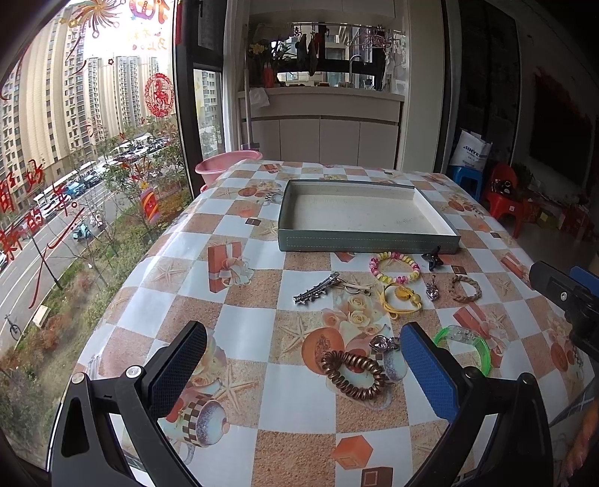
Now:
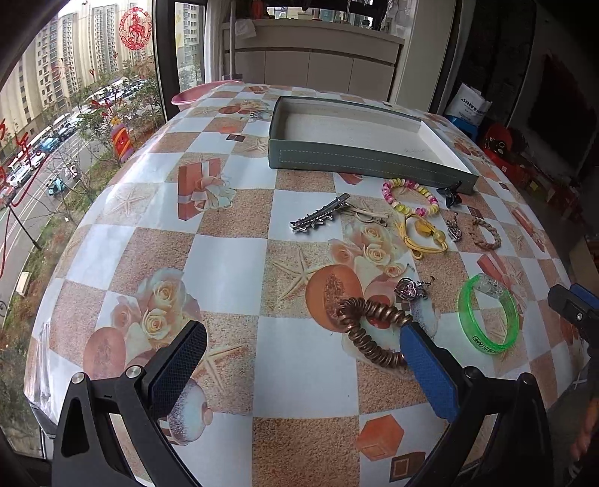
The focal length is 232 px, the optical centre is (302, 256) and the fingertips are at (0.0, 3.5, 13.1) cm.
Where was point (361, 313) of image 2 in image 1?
[340, 361]
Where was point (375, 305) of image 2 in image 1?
[350, 356]
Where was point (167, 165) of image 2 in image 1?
[198, 245]
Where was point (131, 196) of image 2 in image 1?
[170, 269]
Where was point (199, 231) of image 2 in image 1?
[225, 301]
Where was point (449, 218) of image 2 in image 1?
[429, 281]
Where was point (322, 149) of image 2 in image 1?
[321, 235]
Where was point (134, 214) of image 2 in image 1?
[174, 284]
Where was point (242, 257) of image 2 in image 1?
[257, 322]
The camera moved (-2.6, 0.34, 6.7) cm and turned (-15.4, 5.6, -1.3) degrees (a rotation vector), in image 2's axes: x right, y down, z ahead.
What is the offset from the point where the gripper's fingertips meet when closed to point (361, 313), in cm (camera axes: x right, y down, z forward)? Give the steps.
Match in image 1: (340, 361)
Lens distortion: small
Corrected for the turn = (340, 361) rotated by (15.4, -5.6, 1.3) degrees = (313, 292)
Parallax in x = 313 - 361 = -48 px
Pixels from centre = 313 - 302 = 11 px
Depth = (focal length · move right - pixels from centre · move ahead) / parallax = (232 · (-2.6) - 11 · 6.7) / (-48) = (-603.2 - 73.7) / (-48) = -676.9 / (-48) = 14.1 cm
Right of the camera ≈ 3.8 cm
Down from the camera ≈ 3.6 cm
Offset = (right, down, depth) - fingertips = (3.8, 3.6, 14.1) - (0.0, 3.5, 13.1) = (3.8, 0.1, 1.0) cm
Would closing now pinch that exact spot? maybe
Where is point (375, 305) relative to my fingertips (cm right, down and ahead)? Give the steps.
Match in image 1: (350, 356)
Lens distortion: small
Corrected for the turn = (350, 356) rotated by (15.4, -5.6, 1.3) degrees = (323, 288)
Parallax in x = 323 - 375 = -52 px
Pixels from centre = 323 - 302 = 21 px
Depth = (focal length · move right - pixels from centre · move ahead) / parallax = (232 · (-2.6) - 21 · 6.7) / (-52) = (-603.2 - 140.7) / (-52) = -743.9 / (-52) = 14.3 cm
Right of the camera ≈ 4.8 cm
Down from the camera ≈ 3.2 cm
Offset = (right, down, depth) - fingertips = (4.8, 3.2, 14.3) - (0.0, 3.5, 13.1) = (4.8, -0.3, 1.2) cm
Would closing now pinch that exact spot? maybe
